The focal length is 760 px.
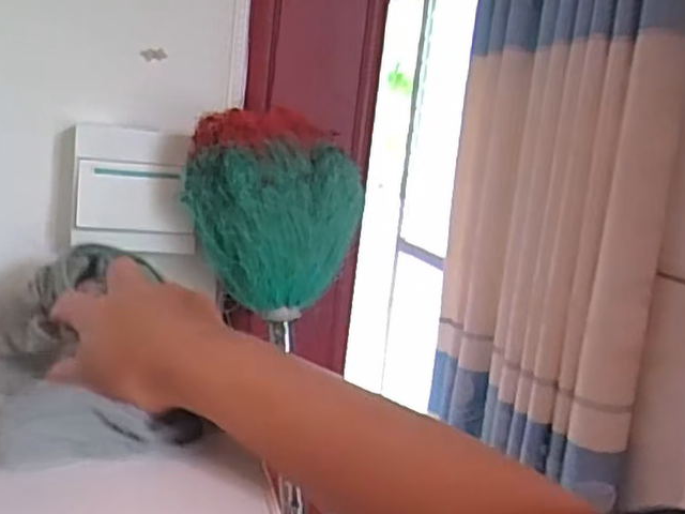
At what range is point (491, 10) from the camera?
1.883 m

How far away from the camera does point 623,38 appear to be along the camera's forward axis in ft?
4.692

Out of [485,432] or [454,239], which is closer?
[485,432]

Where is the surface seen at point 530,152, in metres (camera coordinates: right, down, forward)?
(0.409, -0.228, 1.675)

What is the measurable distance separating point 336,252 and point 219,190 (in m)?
0.101

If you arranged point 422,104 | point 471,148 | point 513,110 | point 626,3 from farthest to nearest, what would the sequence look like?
point 422,104
point 471,148
point 513,110
point 626,3

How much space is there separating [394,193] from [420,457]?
265.3 centimetres

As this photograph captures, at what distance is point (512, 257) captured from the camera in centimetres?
172.2

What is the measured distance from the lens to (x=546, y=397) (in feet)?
5.137

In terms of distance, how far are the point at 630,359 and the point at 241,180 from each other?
3.962 ft

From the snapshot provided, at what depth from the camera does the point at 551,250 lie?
1.583 meters

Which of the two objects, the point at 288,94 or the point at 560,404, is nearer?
the point at 288,94

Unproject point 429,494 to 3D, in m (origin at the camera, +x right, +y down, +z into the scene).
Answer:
(0.034, 0.092, 0.297)

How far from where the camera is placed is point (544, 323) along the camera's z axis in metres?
1.596

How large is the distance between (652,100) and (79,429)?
1296 mm

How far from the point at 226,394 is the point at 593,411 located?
4.189 ft

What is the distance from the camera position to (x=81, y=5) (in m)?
0.630

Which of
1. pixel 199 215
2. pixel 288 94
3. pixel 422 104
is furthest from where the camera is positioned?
pixel 422 104

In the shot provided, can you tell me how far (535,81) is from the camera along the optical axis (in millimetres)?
1678

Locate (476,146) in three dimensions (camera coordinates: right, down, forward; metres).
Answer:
(0.335, -0.276, 1.911)

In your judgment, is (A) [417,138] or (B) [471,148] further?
(A) [417,138]

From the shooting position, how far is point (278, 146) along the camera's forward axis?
49.0 centimetres

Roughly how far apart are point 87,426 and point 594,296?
1.288 m
